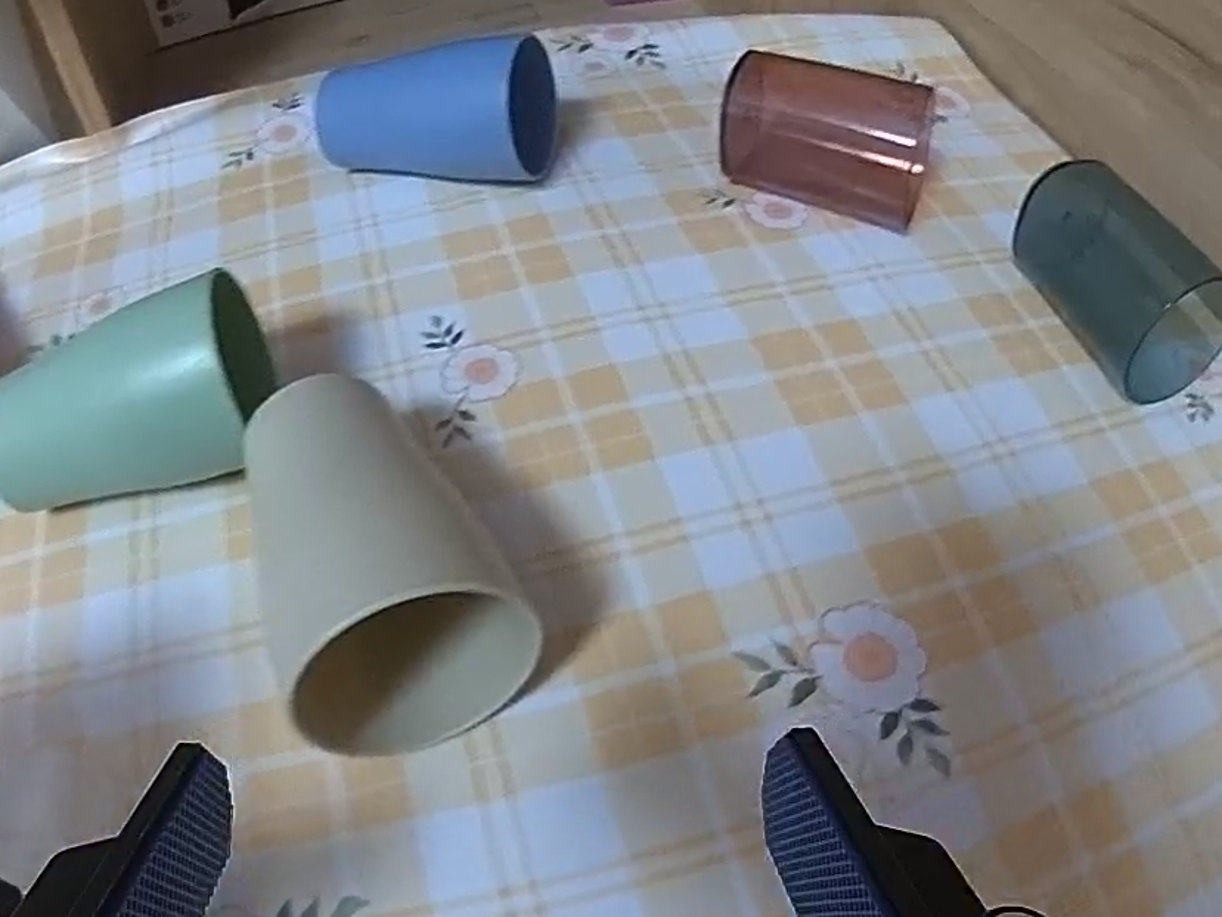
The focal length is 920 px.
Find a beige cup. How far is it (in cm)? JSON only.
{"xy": [393, 567], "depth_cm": 22.0}
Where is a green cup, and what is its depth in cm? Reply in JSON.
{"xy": [146, 400], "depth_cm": 28.5}
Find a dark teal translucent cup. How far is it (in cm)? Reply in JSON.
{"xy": [1138, 294], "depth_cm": 28.0}
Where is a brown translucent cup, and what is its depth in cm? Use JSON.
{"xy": [818, 133], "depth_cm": 35.8}
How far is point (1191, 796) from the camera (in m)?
0.223
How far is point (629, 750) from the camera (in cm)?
26.0
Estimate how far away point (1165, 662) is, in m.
0.250
